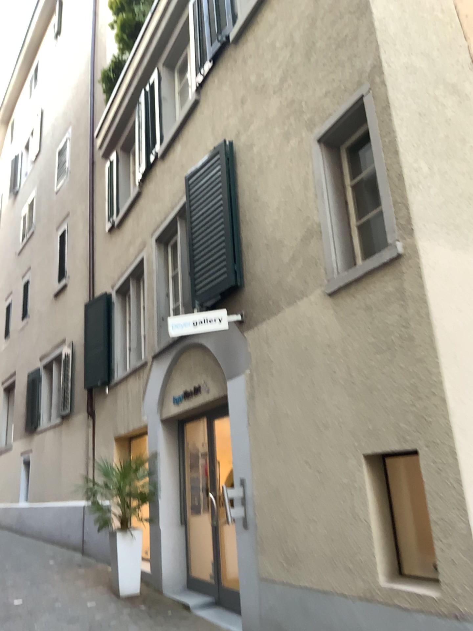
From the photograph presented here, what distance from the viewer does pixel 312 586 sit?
3621 millimetres

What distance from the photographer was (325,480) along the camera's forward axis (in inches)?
142

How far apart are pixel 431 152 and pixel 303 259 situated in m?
1.17

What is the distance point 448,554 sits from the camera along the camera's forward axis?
268 cm

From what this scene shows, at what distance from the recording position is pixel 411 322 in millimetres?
3061

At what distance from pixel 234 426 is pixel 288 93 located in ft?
9.63

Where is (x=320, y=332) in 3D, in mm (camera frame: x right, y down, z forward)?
(598, 137, 3836)

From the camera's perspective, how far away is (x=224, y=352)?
194 inches

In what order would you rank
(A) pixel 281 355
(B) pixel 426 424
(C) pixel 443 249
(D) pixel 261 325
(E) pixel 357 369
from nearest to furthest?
(B) pixel 426 424
(C) pixel 443 249
(E) pixel 357 369
(A) pixel 281 355
(D) pixel 261 325

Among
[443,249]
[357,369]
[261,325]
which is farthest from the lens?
[261,325]

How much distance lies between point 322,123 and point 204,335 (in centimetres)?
213

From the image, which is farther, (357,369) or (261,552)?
(261,552)

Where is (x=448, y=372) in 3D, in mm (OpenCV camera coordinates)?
(1126, 312, 2834)

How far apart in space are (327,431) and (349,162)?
2.10 meters

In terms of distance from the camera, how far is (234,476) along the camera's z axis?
187 inches

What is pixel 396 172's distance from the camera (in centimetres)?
327

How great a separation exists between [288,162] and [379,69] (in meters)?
1.11

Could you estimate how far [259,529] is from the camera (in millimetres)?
4398

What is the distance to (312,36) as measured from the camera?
4.26m

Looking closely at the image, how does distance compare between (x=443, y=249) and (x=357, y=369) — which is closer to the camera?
(x=443, y=249)

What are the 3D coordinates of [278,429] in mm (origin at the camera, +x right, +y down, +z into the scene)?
(325, 913, 4211)

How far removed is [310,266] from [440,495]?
6.19ft

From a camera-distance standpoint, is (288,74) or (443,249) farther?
(288,74)
